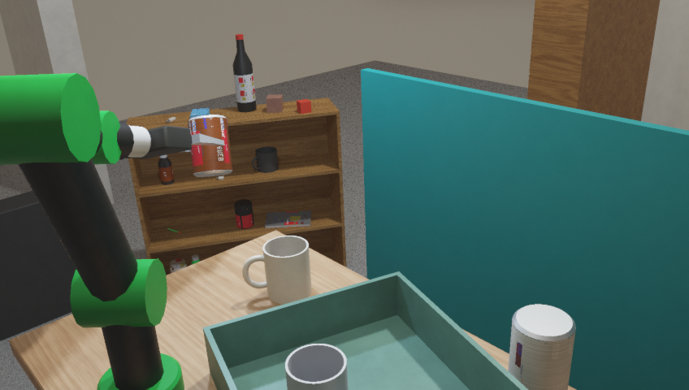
Is the mug @ (x=283, y=270) nearer the camera than point (x=602, y=3) is? Answer in JSON. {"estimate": true}
How far back from the lens is point (x=320, y=301) in meters? Answer in JSON. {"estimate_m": 0.890}
Point (x=460, y=383) vs point (x=26, y=99): is the first one farther from the camera? Answer in JSON. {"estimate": true}
The can @ (x=541, y=347) — depth in meters? Answer in JSON. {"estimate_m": 0.732}
Which object has the greater depth, point (x=536, y=313) or point (x=305, y=272)? Answer in JSON. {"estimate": "point (x=305, y=272)"}
Depth reading at point (x=220, y=387) in meters? Answer in JSON. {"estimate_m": 0.791}
Determine the distance from the can @ (x=541, y=347) to point (x=460, y=383). I need it in meters. Answer in JSON. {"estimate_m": 0.135}
